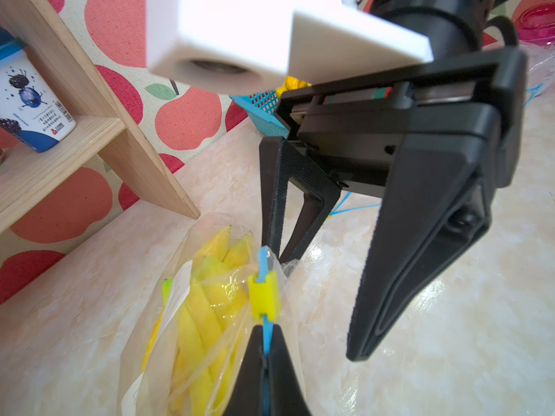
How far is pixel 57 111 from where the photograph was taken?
0.29 meters

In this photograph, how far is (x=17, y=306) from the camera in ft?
1.42

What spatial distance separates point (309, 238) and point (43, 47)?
369 millimetres

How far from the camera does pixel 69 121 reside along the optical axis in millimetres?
310

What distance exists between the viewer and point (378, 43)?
74 mm

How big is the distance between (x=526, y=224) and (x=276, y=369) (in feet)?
1.28

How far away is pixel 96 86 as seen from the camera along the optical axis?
268 millimetres

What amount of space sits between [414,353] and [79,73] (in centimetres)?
48.1

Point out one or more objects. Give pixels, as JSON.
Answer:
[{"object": "yellow slider", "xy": [264, 301]}]

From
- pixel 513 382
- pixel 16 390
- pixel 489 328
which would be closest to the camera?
pixel 513 382

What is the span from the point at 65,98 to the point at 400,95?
45.3 centimetres

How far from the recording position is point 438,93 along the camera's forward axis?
0.254 ft

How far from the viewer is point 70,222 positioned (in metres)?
0.50

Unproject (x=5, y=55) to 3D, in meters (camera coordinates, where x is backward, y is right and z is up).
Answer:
(-0.236, -0.297, 0.156)

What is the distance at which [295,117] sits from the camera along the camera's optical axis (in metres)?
0.14

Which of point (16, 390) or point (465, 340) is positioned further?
point (16, 390)

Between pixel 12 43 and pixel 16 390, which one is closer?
pixel 12 43

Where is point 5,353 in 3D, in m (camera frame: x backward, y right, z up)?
(-0.379, -0.465, -0.232)
